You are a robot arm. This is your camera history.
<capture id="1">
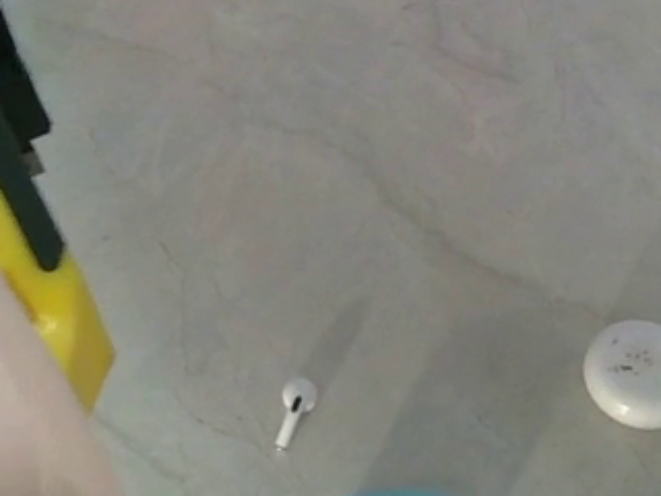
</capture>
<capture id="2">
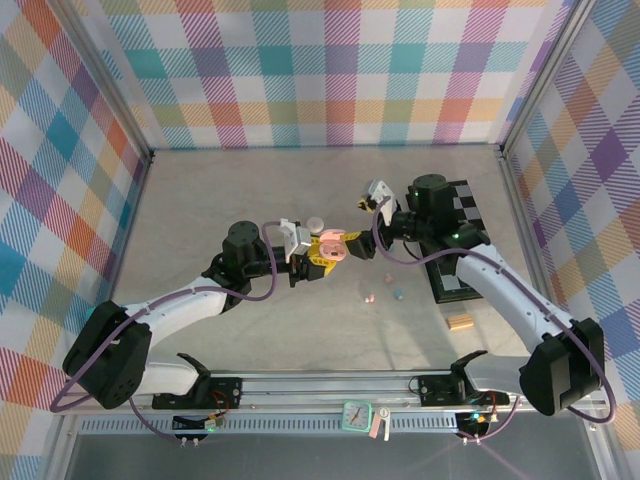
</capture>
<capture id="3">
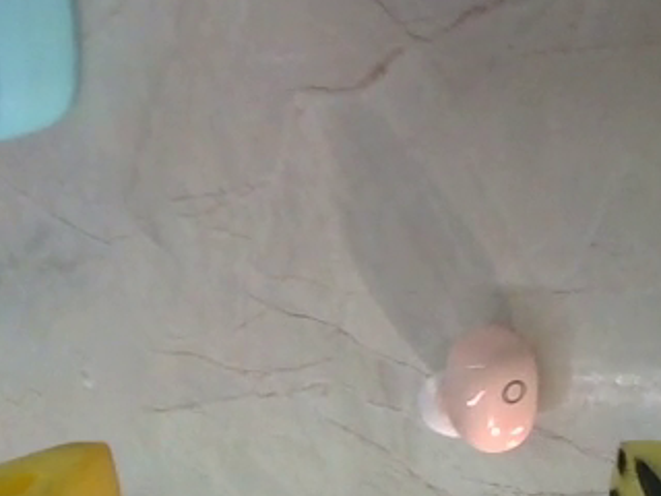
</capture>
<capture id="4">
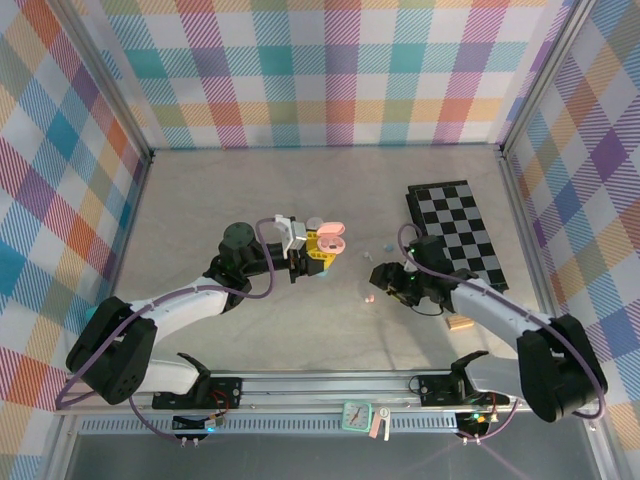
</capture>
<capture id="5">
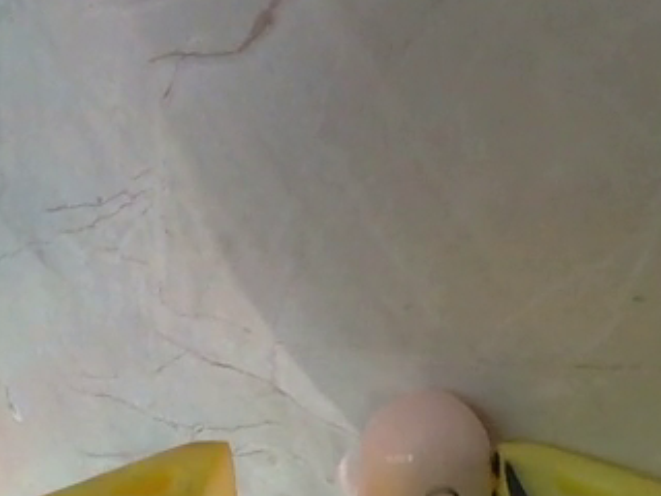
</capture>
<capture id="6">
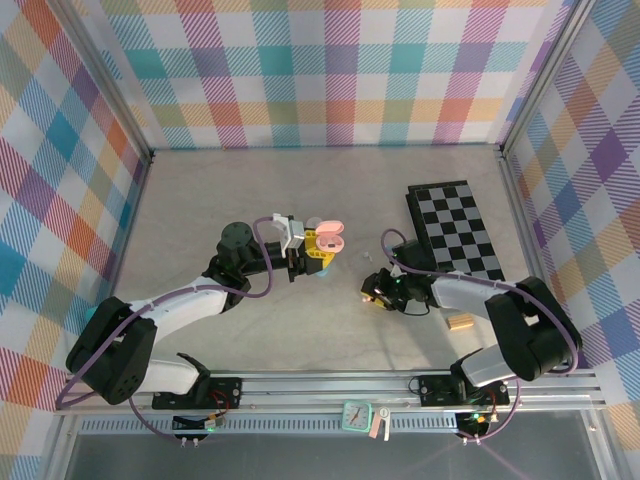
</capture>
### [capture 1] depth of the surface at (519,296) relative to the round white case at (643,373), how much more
The surface at (519,296) is farther by 54 millimeters.

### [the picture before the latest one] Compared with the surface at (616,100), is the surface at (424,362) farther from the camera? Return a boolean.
true

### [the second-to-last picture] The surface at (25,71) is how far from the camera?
Looks like 131 millimeters.

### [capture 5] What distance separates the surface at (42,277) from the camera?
About 164 millimeters.

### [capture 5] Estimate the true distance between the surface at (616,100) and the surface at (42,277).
I'd say 129 millimeters.

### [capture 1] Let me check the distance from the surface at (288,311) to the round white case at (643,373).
It comes to 170 millimeters.

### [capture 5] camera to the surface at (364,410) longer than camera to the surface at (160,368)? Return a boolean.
false

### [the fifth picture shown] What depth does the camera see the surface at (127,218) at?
It's 131 millimeters away.

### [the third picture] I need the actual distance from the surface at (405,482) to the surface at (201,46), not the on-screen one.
roughly 103 millimeters

